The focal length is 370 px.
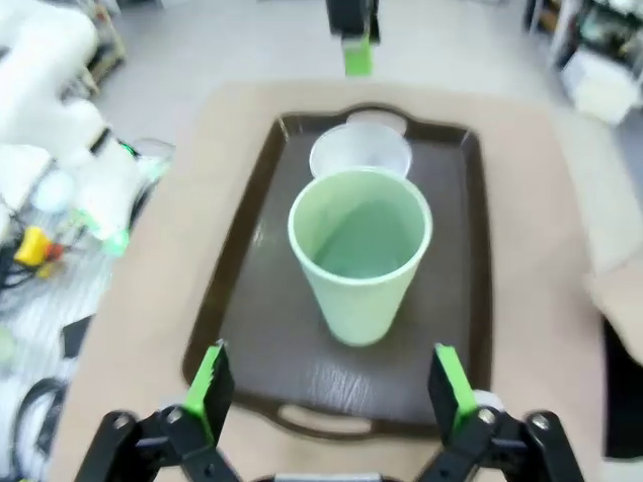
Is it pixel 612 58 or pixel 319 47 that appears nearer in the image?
pixel 612 58

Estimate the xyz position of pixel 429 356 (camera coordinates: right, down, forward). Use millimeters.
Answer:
(104, 111, 329)

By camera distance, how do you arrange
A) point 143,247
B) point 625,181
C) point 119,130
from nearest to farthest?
point 143,247 < point 625,181 < point 119,130

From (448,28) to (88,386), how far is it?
9.545ft

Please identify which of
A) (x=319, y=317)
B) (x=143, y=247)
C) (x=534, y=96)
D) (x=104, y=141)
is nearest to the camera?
(x=319, y=317)

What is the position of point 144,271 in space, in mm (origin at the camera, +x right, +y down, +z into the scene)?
(-220, 37, 420)

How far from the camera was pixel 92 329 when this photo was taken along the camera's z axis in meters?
0.382

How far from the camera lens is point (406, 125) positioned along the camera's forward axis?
0.487 meters

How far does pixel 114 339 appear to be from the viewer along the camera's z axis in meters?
0.373

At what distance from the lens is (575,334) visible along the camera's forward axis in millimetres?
321

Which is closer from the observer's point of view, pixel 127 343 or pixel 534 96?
pixel 127 343

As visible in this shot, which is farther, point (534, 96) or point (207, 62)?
point (207, 62)

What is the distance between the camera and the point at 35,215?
2.201 ft

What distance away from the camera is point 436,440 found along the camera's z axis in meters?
0.287

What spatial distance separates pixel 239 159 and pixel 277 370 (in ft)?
0.994

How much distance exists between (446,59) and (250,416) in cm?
237.4

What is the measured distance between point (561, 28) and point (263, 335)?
2.652 m

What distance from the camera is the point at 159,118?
2.083 metres

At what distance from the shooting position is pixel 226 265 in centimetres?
39.2

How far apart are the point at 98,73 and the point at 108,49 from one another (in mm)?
324

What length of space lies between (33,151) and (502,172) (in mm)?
1064

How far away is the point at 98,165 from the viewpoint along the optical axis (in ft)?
1.745

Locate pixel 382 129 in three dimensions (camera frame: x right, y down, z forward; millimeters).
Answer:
(73, -135, 426)
